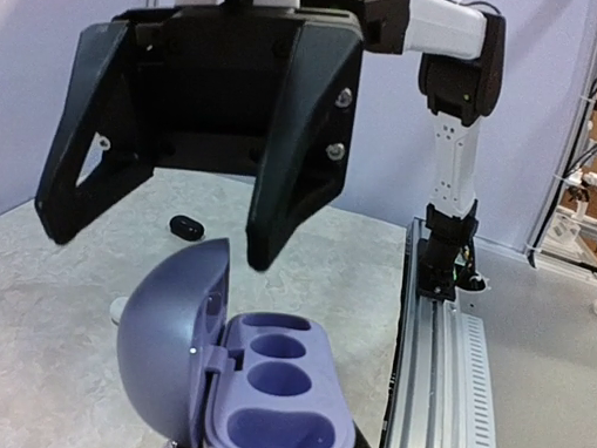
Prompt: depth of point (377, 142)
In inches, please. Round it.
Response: 33

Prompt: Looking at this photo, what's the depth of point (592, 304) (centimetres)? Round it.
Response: 69

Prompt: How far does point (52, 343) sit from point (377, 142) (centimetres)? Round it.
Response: 72

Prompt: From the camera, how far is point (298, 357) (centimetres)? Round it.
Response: 9

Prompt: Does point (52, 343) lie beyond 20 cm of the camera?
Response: Yep.

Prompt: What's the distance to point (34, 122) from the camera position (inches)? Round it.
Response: 25

